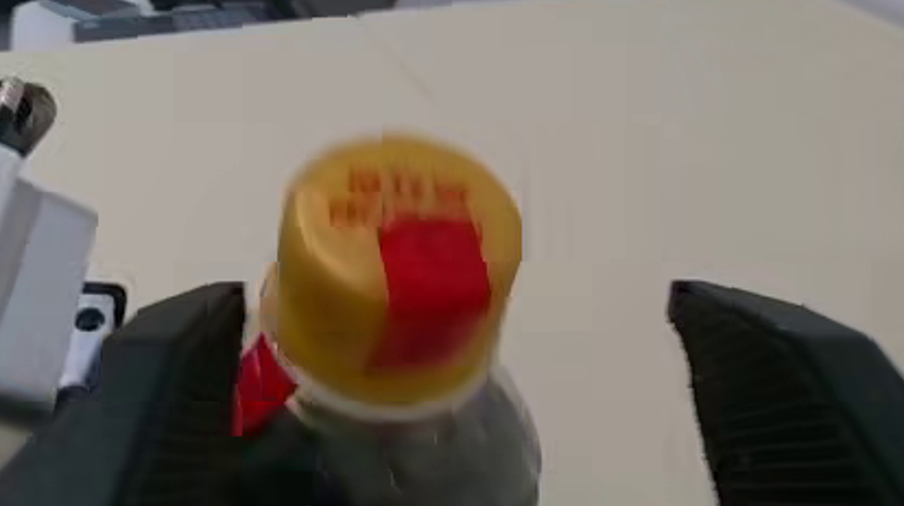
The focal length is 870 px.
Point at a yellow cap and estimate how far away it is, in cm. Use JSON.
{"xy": [385, 302], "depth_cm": 9.5}
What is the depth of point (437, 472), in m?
0.118
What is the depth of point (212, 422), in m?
0.087
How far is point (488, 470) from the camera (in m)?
0.123
